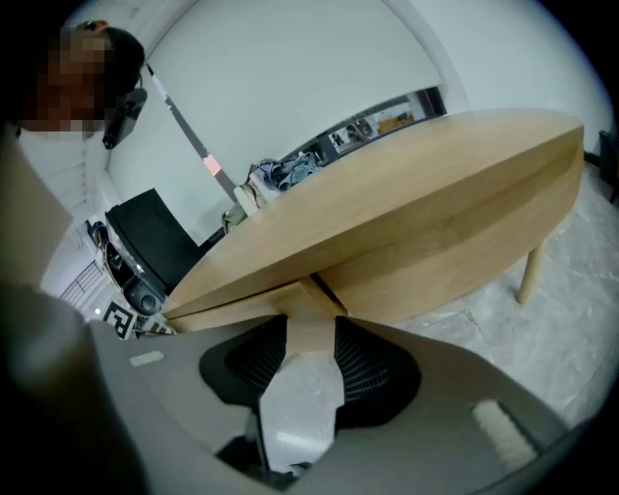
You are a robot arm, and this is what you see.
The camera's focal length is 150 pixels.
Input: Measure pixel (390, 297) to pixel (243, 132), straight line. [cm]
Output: 124.2 cm
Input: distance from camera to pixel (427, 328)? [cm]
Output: 31.5 cm
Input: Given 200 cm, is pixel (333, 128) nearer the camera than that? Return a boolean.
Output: True
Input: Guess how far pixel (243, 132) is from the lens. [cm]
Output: 83.8 cm
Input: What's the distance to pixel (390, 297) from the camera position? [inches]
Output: 4.2 in
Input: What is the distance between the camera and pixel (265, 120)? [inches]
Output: 30.7 in
